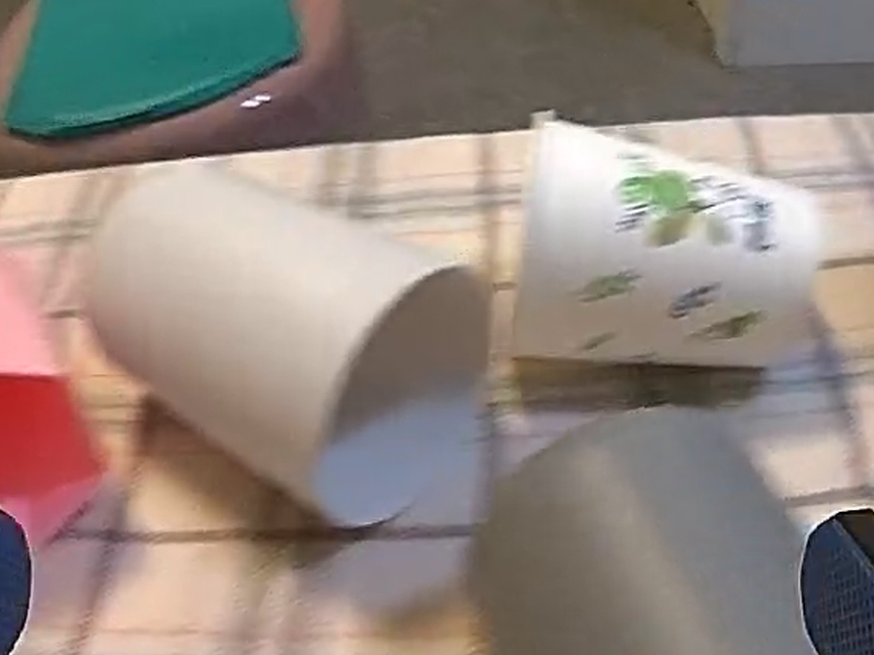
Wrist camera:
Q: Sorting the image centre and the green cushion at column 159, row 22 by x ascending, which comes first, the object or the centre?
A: the object
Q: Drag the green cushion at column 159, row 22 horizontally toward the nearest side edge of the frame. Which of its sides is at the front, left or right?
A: left
